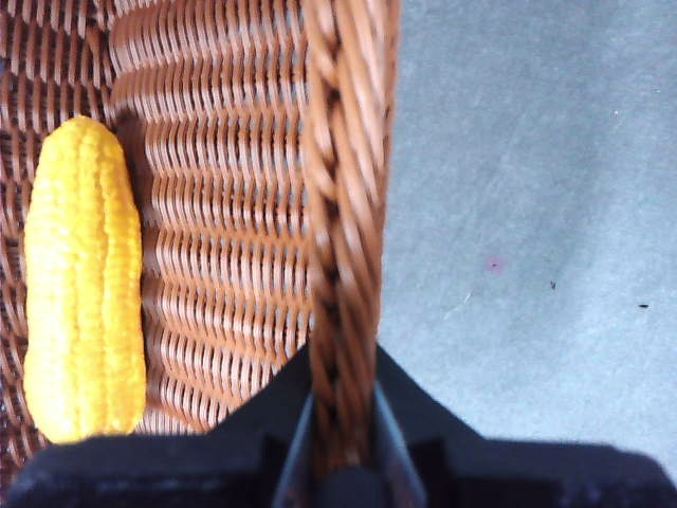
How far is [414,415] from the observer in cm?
8.7

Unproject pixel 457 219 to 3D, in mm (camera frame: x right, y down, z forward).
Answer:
(74, -22, 319)

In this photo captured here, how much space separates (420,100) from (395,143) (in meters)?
0.03

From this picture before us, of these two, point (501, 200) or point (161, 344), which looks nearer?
point (161, 344)

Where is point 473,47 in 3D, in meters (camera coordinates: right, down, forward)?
(0.082, -0.133, 0.310)

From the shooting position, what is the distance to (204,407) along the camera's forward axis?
191mm

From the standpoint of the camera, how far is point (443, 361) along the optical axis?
32.5 cm

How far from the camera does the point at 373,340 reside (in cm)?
9.7

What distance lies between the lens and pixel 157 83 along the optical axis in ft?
0.65

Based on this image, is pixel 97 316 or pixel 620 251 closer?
pixel 97 316

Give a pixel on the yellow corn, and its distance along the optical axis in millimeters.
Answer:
(84, 279), 186 millimeters

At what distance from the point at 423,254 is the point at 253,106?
18.4 cm

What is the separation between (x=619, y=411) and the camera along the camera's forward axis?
0.999 feet

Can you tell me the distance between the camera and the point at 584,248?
305 mm

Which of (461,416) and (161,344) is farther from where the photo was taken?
(461,416)

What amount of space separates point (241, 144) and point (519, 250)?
0.21m

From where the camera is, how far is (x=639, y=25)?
0.29 metres

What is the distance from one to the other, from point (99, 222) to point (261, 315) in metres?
0.08
